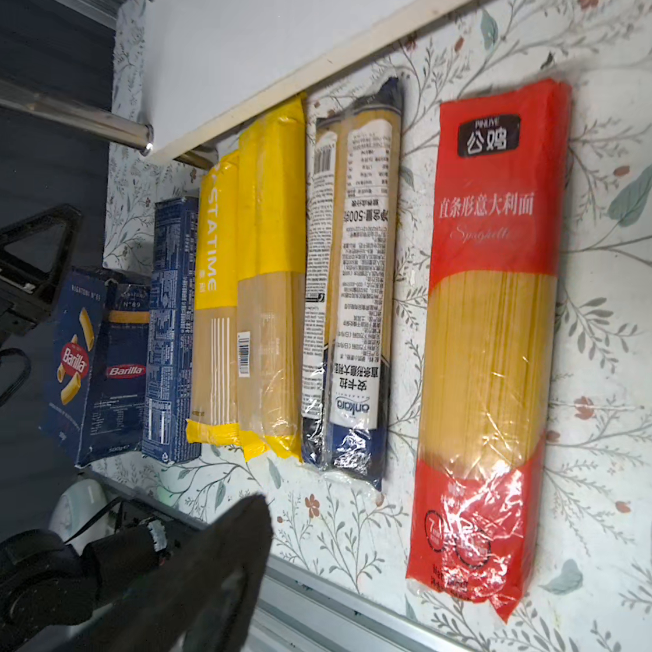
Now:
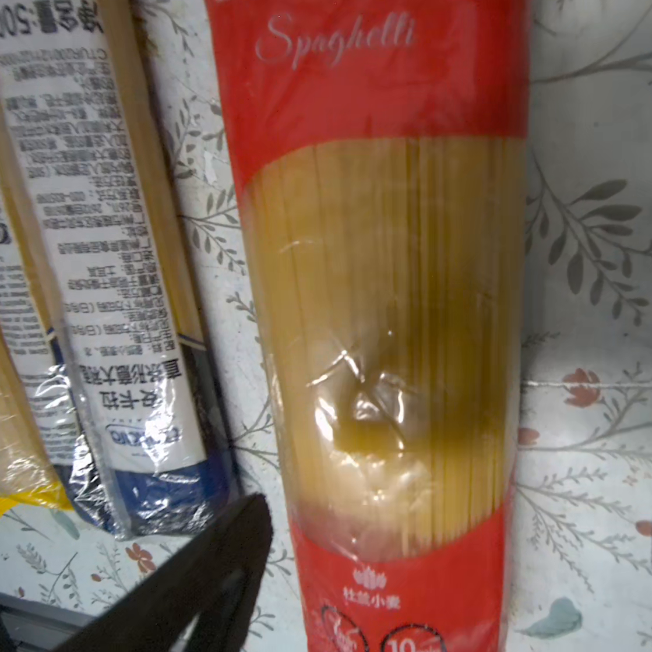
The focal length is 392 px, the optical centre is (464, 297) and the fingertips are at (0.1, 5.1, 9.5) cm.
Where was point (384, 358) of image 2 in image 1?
[481, 374]
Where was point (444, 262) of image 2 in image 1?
[513, 328]
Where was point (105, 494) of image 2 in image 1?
[322, 439]
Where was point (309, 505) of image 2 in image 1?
[431, 453]
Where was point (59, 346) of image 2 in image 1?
[327, 353]
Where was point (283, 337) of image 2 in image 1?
[435, 360]
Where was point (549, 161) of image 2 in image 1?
[570, 287]
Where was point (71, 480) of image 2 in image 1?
[310, 427]
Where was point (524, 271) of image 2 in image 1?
[554, 339]
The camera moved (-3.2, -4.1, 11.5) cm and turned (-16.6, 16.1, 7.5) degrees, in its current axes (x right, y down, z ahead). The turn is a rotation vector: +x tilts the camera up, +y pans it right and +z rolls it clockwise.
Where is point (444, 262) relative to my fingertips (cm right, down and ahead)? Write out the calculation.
Same point in image 1: (513, 328)
Lens distortion: small, but non-square pixels can throw off triangulation
Depth ≈ 9.7 cm
Right of the camera = (x − centre x) × depth / focal length = (444 − 464) × 9.7 / 392 = -0.5 cm
Down from the camera = (y − centre y) × depth / focal length = (262 − 297) × 9.7 / 392 = -0.9 cm
Offset = (right, down, depth) − fingertips = (-0.5, -0.9, 9.7) − (0.1, 5.1, 9.5) = (-0.6, -6.0, 0.2) cm
If I closed now, would that point be between the fingertips? no
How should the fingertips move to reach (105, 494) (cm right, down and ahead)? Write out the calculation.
Same point in image 1: (322, 439)
Lens distortion: small
Corrected for the turn = (322, 439) rotated by (16.6, -16.1, -7.5) degrees = (211, 356)
Disparity in y = 356 − 494 = -138 px
Pixels from centre = 356 − 297 = 59 px
Depth = (focal length × move down − pixels from centre × move ahead) / disparity = (392 × (-4.1) − 59 × 11.5) / (-138) = (-1607.2 − 678.5) / (-138) = -2285.7 / (-138) = 16.6 cm
Right of the camera ≈ -15.3 cm
Down from the camera ≈ 7.8 cm
Offset = (right, down, depth) − fingertips = (-15.3, 7.8, 16.6) − (0.1, 5.1, 9.5) = (-15.4, 2.7, 7.1) cm
If I closed now, would that point be between the fingertips? no
